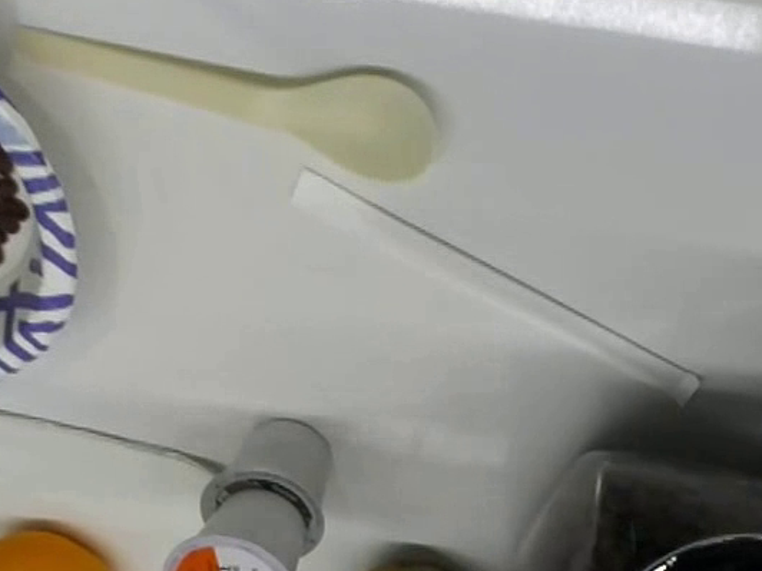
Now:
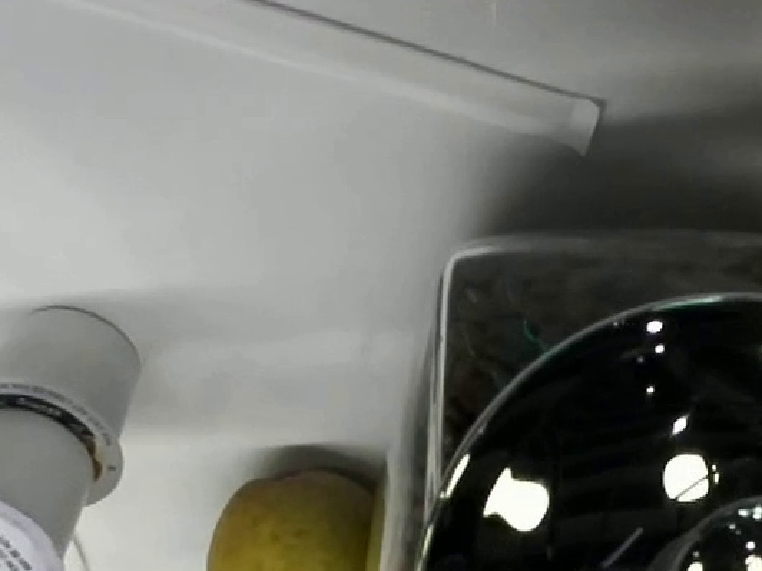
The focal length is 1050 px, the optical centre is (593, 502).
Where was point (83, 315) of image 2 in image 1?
[309, 430]
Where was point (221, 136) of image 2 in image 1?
[450, 343]
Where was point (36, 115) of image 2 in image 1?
[336, 305]
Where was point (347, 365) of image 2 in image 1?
[474, 499]
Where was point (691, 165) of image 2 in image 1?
[745, 426]
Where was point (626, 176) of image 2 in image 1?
[703, 423]
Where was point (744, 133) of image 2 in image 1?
out of view
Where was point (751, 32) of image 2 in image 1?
out of view
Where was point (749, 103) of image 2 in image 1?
out of view
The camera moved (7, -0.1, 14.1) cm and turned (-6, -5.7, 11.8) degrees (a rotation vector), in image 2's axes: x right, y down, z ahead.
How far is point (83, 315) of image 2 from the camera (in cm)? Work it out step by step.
Match in image 1: (309, 430)
Lens distortion: small
Without the rotation = (309, 430) rotated by (6, 5.7, -11.8) degrees = (396, 370)
Disparity in x = 396 - 83 = 313 px
Pixels from centre = 396 - 593 = -197 px
Depth = (focal length * move right - pixels from centre * move ahead) / disparity = (1050 * 7 - (-197) * 14.1) / 313 = (7350 - (-2777.7)) / 313 = 10127.7 / 313 = 32.4 cm
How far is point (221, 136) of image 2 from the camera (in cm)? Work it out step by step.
Match in image 1: (450, 343)
Lens distortion: small
Without the rotation = (450, 343) rotated by (6, 5.7, -11.8) degrees = (512, 254)
Disparity in x = 512 - 221 = 291 px
Pixels from centre = 512 - 593 = -81 px
Depth = (focal length * move right - pixels from centre * move ahead) / disparity = (1050 * 7 - (-81) * 14.1) / 291 = (7350 - (-1142.1)) / 291 = 8492.1 / 291 = 29.2 cm
